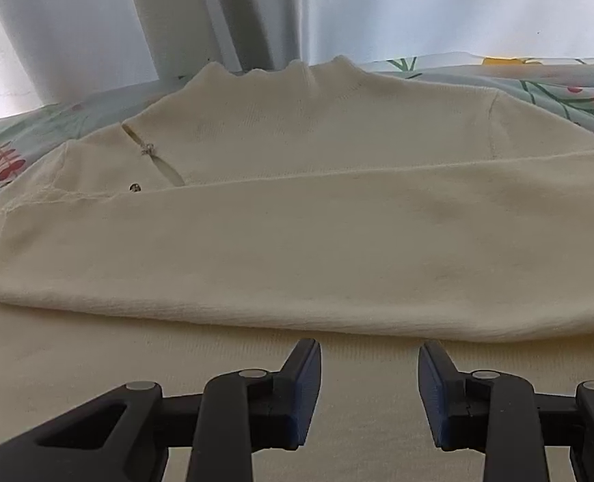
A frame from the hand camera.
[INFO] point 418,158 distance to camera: 11.1 in.
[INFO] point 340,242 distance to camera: 9.7 in.
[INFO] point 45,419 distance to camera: 8.3 in.
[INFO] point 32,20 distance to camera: 16.8 in.
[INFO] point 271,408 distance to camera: 3.6 in.
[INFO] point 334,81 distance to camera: 14.0 in.
